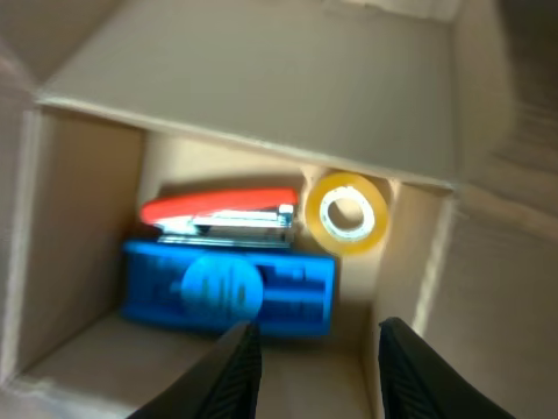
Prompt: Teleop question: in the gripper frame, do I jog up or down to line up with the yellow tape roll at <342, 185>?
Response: Move the gripper down.

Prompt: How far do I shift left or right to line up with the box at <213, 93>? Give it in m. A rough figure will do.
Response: Maybe 0.05m to the left.

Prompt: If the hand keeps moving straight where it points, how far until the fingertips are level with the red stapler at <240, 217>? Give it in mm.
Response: 157mm forward.

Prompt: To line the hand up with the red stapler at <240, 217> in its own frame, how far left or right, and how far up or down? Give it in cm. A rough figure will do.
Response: Shift 5cm to the left and 4cm down.

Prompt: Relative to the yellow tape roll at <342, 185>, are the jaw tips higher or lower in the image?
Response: In the image, the jaw tips appear lower than the yellow tape roll at <342, 185>.

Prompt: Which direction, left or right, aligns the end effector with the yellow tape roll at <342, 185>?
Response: It's right for the yellow tape roll at <342, 185>.

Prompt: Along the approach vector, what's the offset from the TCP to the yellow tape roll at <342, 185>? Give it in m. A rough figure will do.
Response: 0.16m or so.

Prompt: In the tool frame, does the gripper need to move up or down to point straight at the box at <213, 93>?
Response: Move up.

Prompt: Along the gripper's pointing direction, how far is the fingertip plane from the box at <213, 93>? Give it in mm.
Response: Approximately 116mm.

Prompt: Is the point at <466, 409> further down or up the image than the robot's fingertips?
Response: In the image, the point at <466, 409> appears further down.

